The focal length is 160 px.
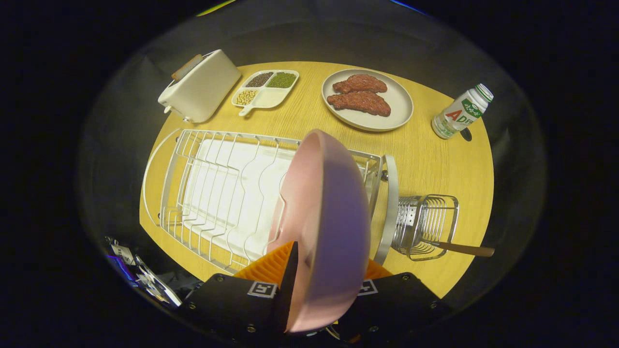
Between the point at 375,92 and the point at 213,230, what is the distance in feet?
1.617

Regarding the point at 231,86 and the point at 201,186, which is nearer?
the point at 201,186

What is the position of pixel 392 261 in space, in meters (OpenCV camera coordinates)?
(0.138, 0.162, 0.217)

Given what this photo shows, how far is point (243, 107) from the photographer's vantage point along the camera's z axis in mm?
327

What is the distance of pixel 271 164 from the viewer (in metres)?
0.274

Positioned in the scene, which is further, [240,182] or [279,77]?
[279,77]

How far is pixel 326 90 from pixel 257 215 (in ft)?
1.062

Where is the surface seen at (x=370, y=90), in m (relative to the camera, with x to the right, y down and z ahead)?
(0.124, -0.228, 0.281)

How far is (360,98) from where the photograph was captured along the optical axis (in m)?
0.273

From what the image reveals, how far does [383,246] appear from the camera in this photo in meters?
0.117

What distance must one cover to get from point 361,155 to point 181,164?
1.451ft

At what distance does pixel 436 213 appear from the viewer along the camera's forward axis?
223 mm

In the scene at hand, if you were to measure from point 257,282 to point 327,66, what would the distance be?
1.668ft

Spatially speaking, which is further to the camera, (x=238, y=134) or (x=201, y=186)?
(x=201, y=186)

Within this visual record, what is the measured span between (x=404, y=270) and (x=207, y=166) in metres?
0.474

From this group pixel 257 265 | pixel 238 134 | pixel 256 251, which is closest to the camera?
pixel 257 265

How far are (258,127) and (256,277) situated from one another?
1.039 feet

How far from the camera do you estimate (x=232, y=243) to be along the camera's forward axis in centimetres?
25.9

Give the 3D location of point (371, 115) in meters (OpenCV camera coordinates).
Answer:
(0.114, -0.148, 0.276)

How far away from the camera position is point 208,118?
0.327 m

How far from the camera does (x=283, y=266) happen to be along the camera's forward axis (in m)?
0.096

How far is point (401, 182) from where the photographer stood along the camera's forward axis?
0.816 ft

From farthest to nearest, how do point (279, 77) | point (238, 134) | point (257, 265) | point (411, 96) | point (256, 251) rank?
point (279, 77), point (411, 96), point (256, 251), point (238, 134), point (257, 265)
